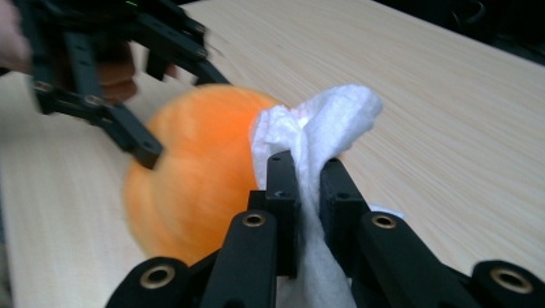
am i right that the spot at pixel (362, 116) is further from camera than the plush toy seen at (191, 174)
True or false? False.
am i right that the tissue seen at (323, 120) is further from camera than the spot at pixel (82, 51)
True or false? False.
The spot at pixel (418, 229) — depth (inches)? 8.5 in.
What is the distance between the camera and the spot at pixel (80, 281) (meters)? 0.188 m.
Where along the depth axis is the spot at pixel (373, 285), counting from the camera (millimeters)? 63 mm.
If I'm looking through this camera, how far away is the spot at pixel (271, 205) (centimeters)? 7.4 cm.
